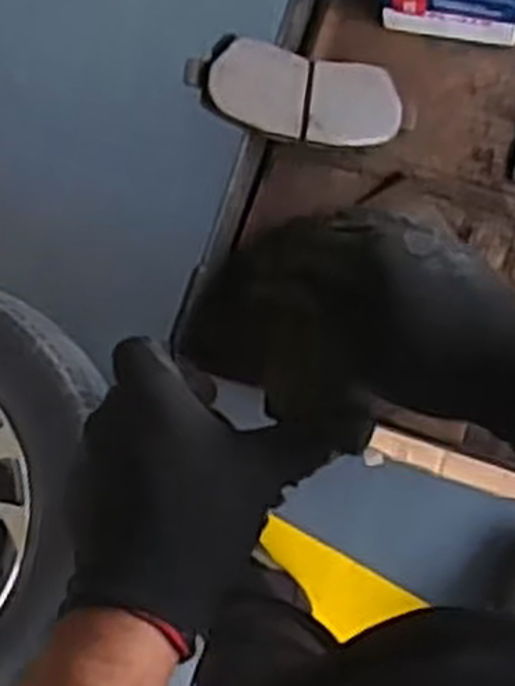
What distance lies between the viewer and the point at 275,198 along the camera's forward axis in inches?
22.94

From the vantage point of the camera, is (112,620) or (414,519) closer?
(112,620)

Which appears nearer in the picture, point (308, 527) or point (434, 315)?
point (434, 315)

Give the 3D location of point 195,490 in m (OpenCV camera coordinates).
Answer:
(-0.025, 0.061, 0.432)

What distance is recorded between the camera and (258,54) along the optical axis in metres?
0.546

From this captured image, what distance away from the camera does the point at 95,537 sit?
448mm

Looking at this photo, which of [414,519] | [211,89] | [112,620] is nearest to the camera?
[112,620]

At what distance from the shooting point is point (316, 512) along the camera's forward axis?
1390 millimetres

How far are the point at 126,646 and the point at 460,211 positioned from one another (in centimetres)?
29.1

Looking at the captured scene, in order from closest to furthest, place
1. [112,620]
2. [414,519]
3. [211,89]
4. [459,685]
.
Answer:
[112,620]
[459,685]
[211,89]
[414,519]

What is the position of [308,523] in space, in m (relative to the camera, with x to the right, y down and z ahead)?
(0.068, 0.239, 1.393)

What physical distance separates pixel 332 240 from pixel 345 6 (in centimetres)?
17.4

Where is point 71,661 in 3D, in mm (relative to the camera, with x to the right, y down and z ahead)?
(-72, 123, 407)

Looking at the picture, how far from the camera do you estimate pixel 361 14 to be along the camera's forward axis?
596 mm

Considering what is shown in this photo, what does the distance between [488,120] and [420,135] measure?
0.123 feet

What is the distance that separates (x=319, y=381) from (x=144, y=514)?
0.109 meters

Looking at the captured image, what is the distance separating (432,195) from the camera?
22.31 inches

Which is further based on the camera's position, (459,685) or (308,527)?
(308,527)

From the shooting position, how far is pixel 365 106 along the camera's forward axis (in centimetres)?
56.2

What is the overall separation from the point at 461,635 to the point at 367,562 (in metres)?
0.835

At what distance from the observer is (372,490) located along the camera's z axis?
4.458ft

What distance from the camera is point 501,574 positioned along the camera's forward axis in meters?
1.270

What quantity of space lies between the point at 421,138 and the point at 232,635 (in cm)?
64.0
